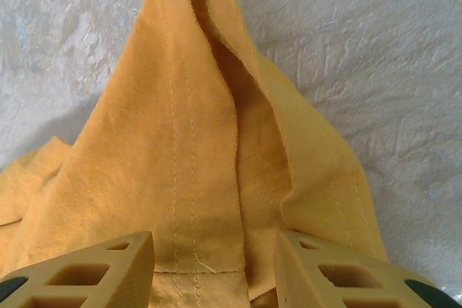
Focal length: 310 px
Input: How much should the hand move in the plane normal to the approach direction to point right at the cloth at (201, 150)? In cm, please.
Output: 0.4 left, then 2.5 up
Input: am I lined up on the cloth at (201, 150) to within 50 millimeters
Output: yes
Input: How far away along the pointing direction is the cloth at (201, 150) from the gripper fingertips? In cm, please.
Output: 1.6
